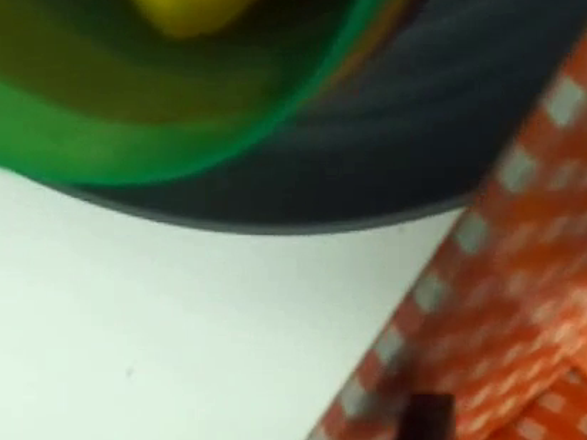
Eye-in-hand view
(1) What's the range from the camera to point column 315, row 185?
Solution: Around 22.3 centimetres.
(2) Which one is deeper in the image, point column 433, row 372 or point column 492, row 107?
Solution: Point column 492, row 107.
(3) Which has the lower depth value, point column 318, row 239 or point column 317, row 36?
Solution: Point column 317, row 36.
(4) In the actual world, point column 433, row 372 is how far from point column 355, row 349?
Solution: Around 11.3 centimetres.
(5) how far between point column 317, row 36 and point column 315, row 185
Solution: Around 7.8 centimetres.
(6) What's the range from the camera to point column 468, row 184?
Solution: Around 20.0 centimetres.
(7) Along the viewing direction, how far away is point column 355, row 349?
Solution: Around 26.2 centimetres.
